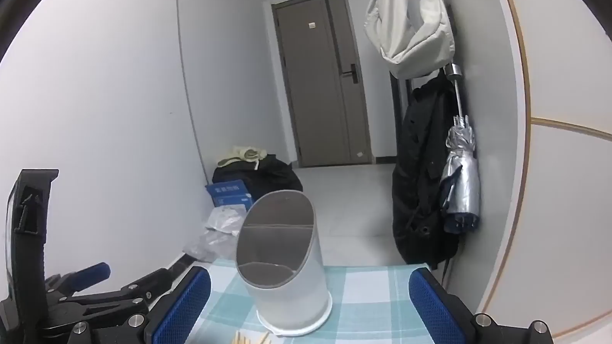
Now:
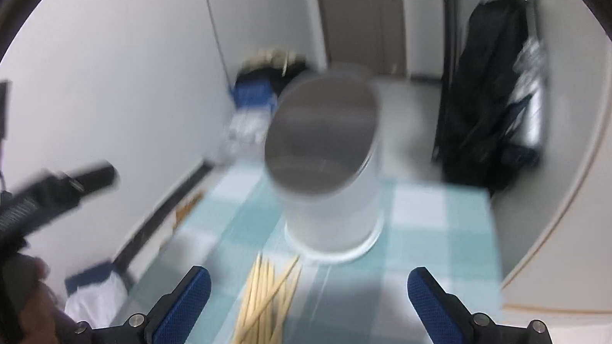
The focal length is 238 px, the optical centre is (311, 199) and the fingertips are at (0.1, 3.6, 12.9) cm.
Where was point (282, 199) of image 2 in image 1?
[252, 291]
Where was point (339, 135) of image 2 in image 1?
[289, 241]
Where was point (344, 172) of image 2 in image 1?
[293, 266]
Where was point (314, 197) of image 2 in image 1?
[273, 287]
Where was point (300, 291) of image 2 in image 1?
out of view
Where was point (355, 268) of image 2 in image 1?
[313, 337]
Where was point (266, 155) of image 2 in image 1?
[237, 259]
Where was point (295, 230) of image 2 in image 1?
[264, 313]
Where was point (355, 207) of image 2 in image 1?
[303, 291]
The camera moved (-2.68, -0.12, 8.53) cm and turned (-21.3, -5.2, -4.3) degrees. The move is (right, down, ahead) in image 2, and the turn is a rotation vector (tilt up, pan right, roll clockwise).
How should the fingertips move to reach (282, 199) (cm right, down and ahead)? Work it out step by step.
Same point in image 1: (252, 291)
Lens distortion: small
Without the rotation = (252, 291) rotated by (21.3, 5.2, 4.3) degrees = (275, 194)
Disparity in x = 275 − 282 = -7 px, too small to triangulate
Depth ≈ 20.2 cm
Right of the camera = (x − centre x) × depth / focal length = (282 − 311) × 20.2 / 238 = -2.5 cm
Down from the camera = (y − centre y) × depth / focal length = (199 − 199) × 20.2 / 238 = 0.0 cm
From the fingertips = (right, down, depth) − fingertips = (-2.5, 0.0, 20.2) − (0.1, 3.6, 12.9) = (-2.6, -3.6, 7.3) cm
Would closing now pinch that exact spot? no
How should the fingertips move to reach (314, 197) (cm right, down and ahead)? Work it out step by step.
Same point in image 1: (273, 287)
Lens distortion: too large to triangulate
Depth ≈ 18.1 cm
Right of the camera = (x − centre x) × depth / focal length = (314 − 311) × 18.1 / 238 = 0.2 cm
Down from the camera = (y − centre y) × depth / focal length = (197 − 199) × 18.1 / 238 = -0.2 cm
From the fingertips = (right, down, depth) − fingertips = (0.2, -0.2, 18.1) − (0.1, 3.6, 12.9) = (0.1, -3.8, 5.2) cm
Would closing now pinch that exact spot? no
